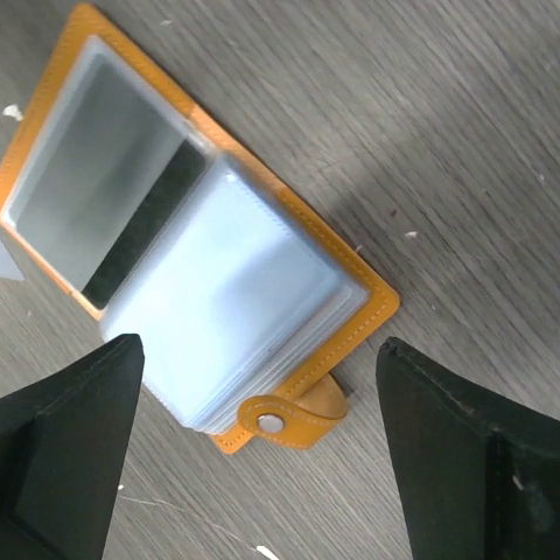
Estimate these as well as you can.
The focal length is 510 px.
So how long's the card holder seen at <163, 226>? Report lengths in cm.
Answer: I'd guess 17.1 cm.
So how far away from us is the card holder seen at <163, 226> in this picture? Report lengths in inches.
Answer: It's roughly 7.5 in from the lens.
